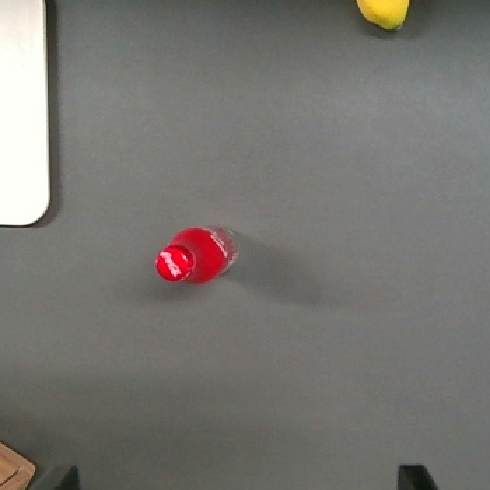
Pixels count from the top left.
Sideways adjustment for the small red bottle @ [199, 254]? 0.049 meters to the left, approximately.
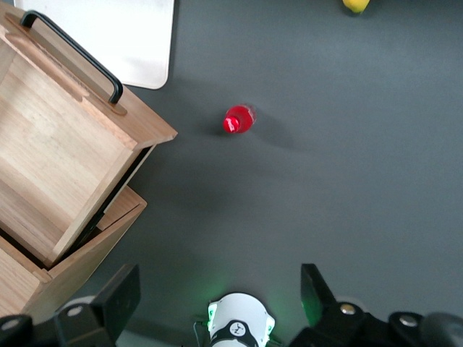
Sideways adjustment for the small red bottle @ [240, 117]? 0.018 meters to the right, approximately.
